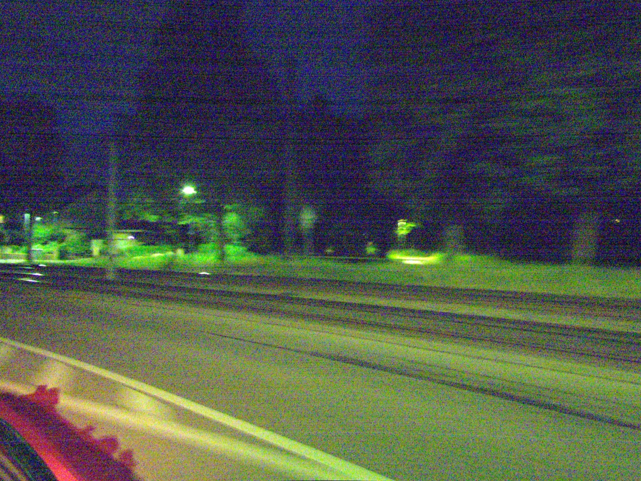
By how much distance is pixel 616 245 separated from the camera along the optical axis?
22.5 meters

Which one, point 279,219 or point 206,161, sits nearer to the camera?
point 206,161

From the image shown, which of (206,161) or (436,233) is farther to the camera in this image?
(436,233)

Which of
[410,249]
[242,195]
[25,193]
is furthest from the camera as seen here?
[410,249]

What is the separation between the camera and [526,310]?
31.2 feet

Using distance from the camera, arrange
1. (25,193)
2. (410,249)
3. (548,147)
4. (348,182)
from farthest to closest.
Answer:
(410,249) → (25,193) → (348,182) → (548,147)

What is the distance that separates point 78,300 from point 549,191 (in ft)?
48.9

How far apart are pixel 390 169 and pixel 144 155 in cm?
1480

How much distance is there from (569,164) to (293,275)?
1179cm

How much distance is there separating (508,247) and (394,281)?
14.8 meters

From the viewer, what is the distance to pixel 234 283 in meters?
15.8

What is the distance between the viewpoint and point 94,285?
16.9 meters

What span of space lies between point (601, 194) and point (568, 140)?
4881 millimetres

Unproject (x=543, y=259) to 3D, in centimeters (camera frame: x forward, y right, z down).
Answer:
(2447, 1385, 112)

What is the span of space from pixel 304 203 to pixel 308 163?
13.2 feet

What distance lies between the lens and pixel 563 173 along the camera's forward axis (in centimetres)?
1358

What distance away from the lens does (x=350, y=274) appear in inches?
693

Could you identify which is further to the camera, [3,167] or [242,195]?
[3,167]

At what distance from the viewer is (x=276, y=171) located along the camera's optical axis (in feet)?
82.6

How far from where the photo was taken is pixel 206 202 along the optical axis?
22832mm

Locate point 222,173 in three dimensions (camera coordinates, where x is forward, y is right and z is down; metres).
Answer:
(21.59, -5.25, -3.51)

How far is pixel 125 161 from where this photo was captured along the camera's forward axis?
2357 cm

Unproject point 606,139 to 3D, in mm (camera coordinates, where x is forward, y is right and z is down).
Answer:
(13759, 10006, -3420)
